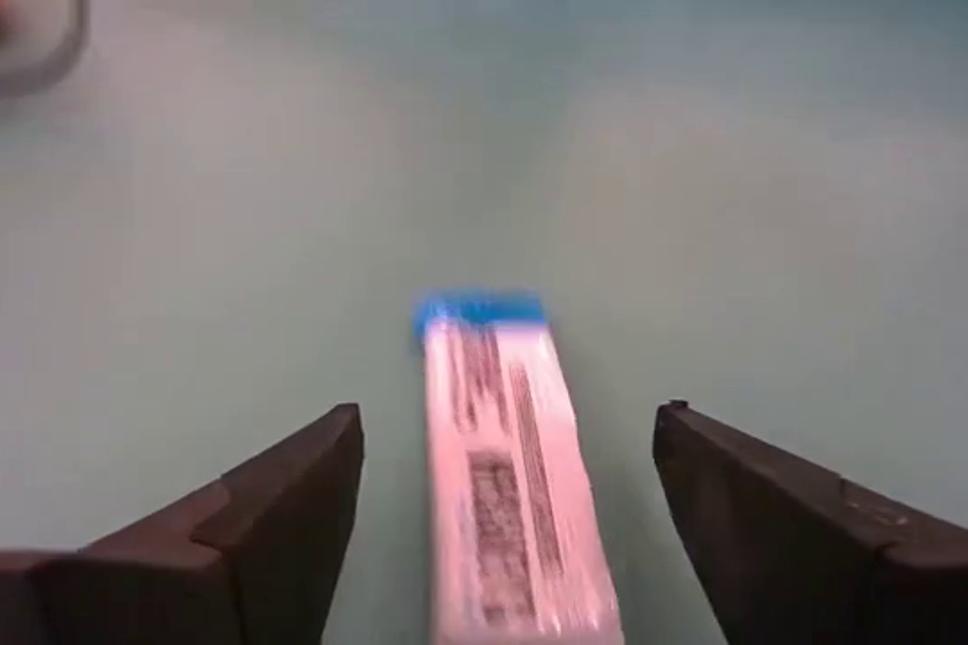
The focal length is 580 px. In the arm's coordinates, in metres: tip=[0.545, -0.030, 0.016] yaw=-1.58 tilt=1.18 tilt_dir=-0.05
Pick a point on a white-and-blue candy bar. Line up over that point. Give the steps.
White-and-blue candy bar: pixel (508, 484)
Spot straight below the gripper: (504, 459)
Error right in the picture ≈ 0.000 m
Error up in the picture ≈ -0.005 m
Picture right, in the arm's axes = (cos(yaw), sin(yaw)) = (cos(-1.58), sin(-1.58)) = (-0.009, -1.000)
Picture up, in the arm's axes = (-sin(yaw), cos(yaw)) = (1.000, -0.009)
Move = error right · picture right + error up · picture up = 0.000 · (-0.009, -1.000) + (-0.005) · (1.000, -0.009) = (-0.005, 0.000) m
Goal = tip + move = (0.545, -0.030) + (-0.005, 0.000) = (0.540, -0.030) m
Length of the move = √((-0.005)² + 0.000²) = 0.005 m
Lined up to begin with (within 0.02 m)? 0.005 < 0.02, so yes
